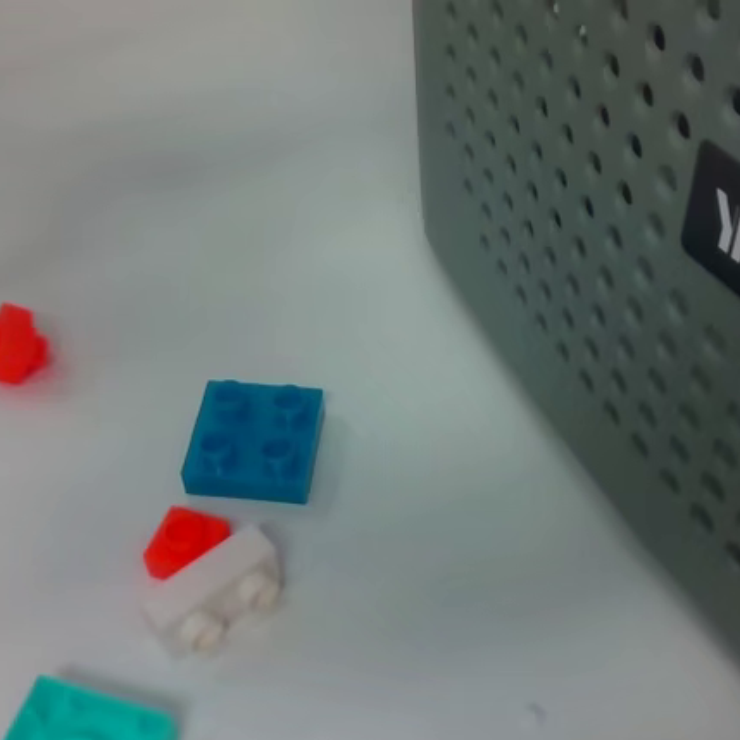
Hit the small red block at (188, 532) from its left side, as seen in the image: would it move toward the picture's middle? Answer: yes
Which would take more copies to span the length of a table: the small red block at (188, 532) or the blue block at (257, 432)? Answer: the small red block
